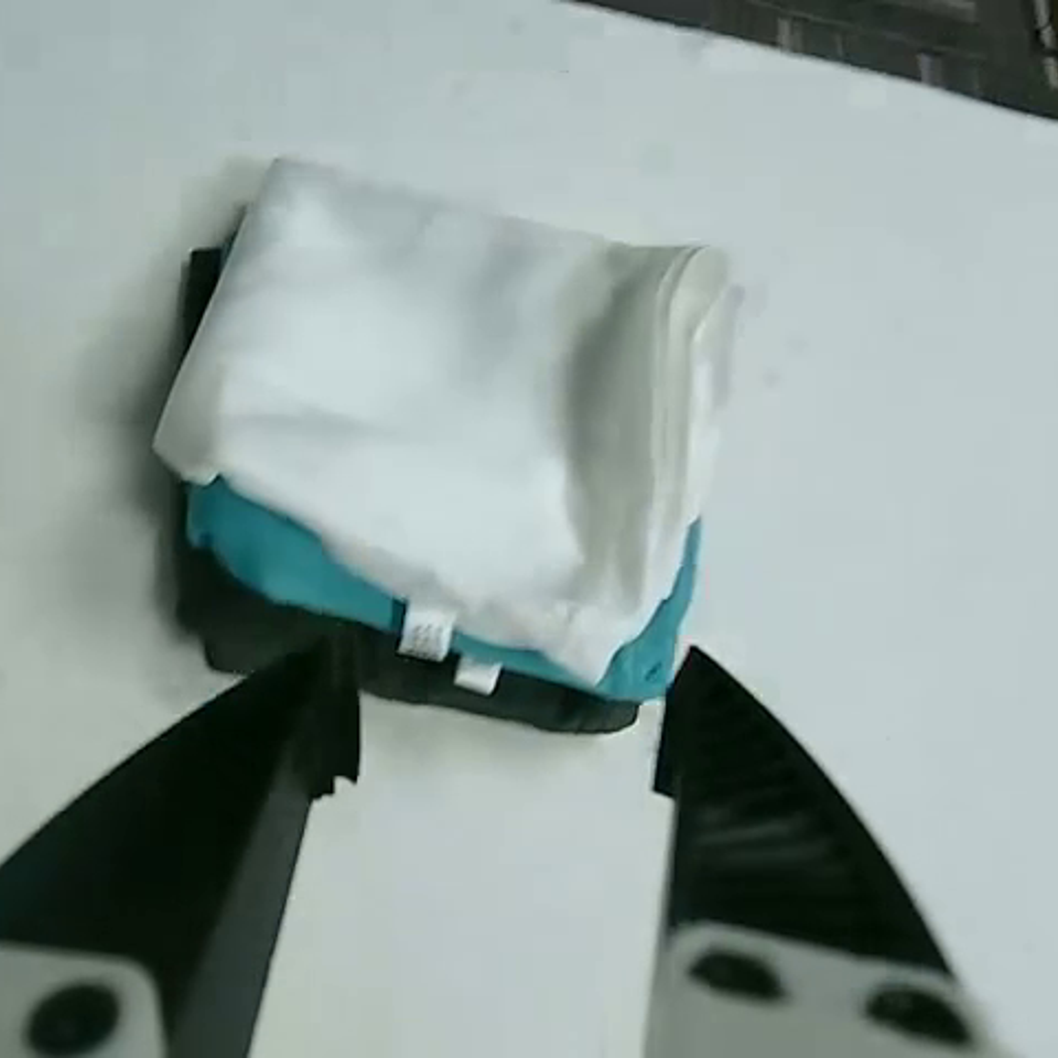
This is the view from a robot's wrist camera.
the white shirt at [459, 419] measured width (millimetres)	162
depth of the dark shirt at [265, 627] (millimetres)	301
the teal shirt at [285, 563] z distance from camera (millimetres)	282
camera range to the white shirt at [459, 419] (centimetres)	29.7
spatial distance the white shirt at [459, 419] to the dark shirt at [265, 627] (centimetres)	8.6
